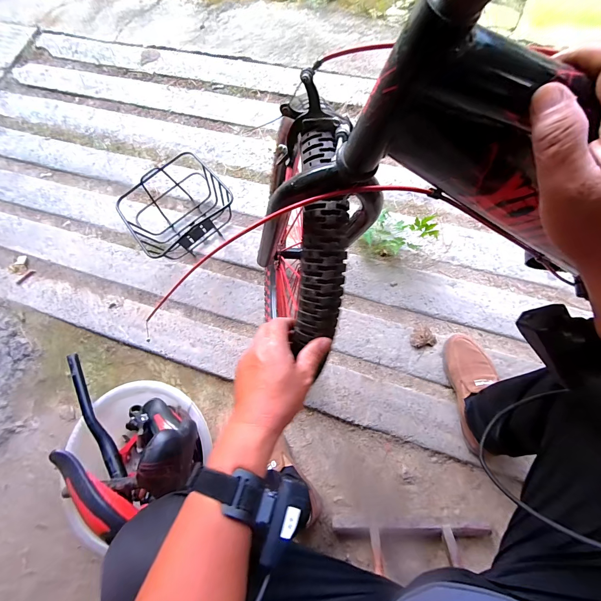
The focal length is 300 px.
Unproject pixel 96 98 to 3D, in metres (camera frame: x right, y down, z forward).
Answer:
(-0.684, -0.676, 1.013)

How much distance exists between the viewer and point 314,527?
0.698 metres

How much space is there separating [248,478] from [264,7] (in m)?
1.494

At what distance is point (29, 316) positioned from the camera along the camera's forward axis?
2.810ft

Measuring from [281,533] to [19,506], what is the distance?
0.943 m

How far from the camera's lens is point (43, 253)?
0.885 meters

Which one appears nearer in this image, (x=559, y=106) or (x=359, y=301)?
(x=559, y=106)

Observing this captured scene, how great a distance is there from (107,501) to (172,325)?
0.400 meters

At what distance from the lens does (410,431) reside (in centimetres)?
69.4

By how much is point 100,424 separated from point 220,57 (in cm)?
116.6

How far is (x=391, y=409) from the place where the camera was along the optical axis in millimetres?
710

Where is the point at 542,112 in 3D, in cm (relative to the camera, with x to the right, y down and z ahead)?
(14.2, -11.0, 17.7)

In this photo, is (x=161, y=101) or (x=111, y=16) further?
(x=111, y=16)

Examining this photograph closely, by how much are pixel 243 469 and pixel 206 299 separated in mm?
617

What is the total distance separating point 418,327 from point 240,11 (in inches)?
50.32

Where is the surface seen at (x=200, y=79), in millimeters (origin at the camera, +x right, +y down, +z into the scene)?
(-333, -734, 1006)

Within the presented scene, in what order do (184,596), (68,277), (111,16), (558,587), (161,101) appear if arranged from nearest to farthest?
(184,596) → (558,587) → (68,277) → (161,101) → (111,16)

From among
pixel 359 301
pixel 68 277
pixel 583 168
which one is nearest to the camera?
pixel 583 168

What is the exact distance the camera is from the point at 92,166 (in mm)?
954

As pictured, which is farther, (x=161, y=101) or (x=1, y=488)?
(x=161, y=101)

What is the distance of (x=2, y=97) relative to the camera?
101.5 cm

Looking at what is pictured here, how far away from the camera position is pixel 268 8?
1.104m

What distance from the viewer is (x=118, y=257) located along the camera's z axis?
880 millimetres
